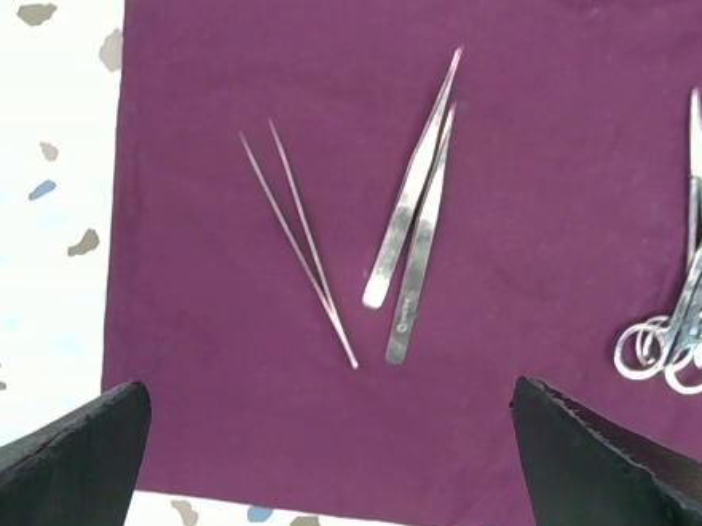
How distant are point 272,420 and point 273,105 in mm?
162

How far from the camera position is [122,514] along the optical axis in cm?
12.9

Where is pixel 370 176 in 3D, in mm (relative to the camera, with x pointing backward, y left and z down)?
(-311, -10, -43)

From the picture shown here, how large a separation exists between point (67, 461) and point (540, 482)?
0.091 m

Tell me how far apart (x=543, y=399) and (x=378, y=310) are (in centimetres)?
19.6

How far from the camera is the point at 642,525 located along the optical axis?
0.266 feet

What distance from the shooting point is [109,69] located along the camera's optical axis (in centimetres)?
30.9

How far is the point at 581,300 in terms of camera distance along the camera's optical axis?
317 millimetres

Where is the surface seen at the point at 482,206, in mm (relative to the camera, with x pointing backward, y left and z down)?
(-312, -66, -28)

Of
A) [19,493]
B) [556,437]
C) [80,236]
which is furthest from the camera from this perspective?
[80,236]

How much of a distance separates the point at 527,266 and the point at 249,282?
14.2 cm

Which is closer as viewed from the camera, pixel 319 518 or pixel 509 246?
pixel 509 246

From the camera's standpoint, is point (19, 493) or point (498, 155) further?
point (498, 155)

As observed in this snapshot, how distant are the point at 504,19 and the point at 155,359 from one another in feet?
0.801

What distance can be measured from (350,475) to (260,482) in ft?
0.160

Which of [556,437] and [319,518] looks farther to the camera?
[319,518]

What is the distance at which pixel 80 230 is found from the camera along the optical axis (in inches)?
12.62

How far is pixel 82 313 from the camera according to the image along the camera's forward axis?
0.326m

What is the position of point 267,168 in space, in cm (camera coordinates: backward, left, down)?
(-31.1, 4.1, -4.7)

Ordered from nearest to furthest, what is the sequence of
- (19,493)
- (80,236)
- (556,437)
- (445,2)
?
(19,493)
(556,437)
(445,2)
(80,236)

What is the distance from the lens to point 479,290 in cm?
31.8

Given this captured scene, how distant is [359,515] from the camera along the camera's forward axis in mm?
336

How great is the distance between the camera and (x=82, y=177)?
1.040 ft
